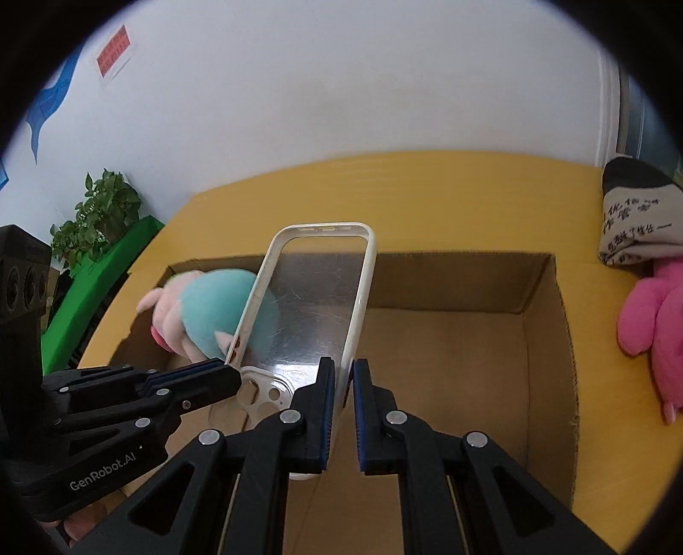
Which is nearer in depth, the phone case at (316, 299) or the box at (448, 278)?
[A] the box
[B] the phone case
[B]
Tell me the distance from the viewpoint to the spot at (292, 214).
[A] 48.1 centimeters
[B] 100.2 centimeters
[A]
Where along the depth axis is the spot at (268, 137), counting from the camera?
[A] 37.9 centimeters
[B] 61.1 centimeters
[B]
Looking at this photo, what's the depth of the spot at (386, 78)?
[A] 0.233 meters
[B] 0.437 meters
[B]
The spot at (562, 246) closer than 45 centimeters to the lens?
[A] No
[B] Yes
[B]
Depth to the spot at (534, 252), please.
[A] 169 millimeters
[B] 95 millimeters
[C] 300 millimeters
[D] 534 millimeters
[A]
